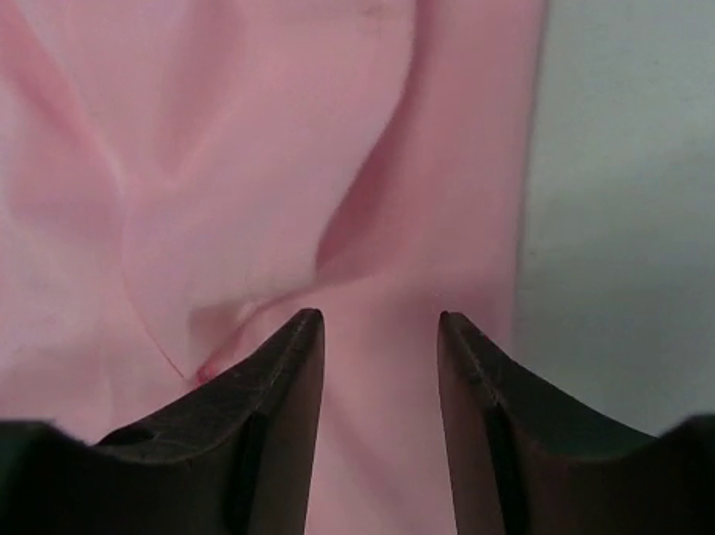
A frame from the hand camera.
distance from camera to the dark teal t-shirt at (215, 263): no dark teal t-shirt in view
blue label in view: no
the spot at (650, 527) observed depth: 33 millimeters
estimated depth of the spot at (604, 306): 184 millimeters
